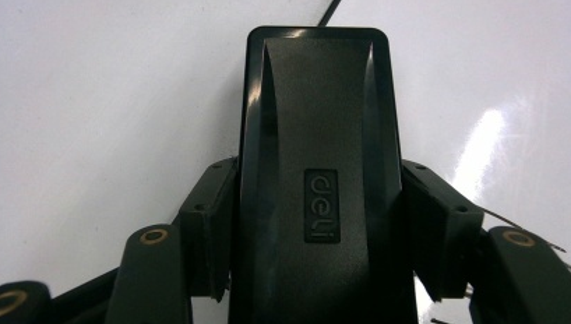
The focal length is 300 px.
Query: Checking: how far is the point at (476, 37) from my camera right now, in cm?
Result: Looks like 13.8 cm.
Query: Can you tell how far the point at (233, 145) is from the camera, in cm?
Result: Roughly 12.9 cm.
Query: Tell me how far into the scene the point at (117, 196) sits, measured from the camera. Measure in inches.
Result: Looks like 4.9 in.
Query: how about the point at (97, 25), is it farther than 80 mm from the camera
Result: Yep.
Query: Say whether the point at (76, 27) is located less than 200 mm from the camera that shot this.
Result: Yep.
